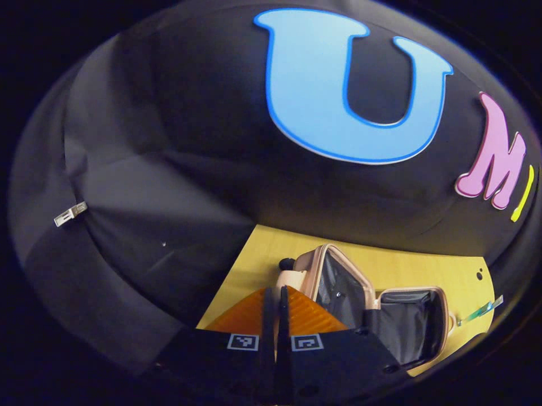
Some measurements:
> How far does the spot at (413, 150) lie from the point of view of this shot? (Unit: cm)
20.9
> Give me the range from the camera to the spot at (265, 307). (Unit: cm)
10.1
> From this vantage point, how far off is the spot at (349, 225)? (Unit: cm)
43.0
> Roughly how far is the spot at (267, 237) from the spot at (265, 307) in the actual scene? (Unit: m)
0.463
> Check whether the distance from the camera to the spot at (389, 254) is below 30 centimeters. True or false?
false
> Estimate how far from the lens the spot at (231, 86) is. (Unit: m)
0.214
